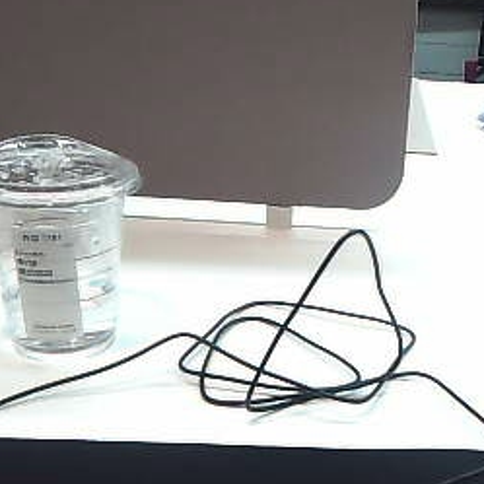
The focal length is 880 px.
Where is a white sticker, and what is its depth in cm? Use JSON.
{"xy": [41, 243], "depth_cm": 47.2}
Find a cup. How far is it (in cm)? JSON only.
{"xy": [47, 193], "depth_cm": 46.6}
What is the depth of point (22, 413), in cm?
45.9
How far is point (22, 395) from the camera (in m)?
0.472
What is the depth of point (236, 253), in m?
0.679
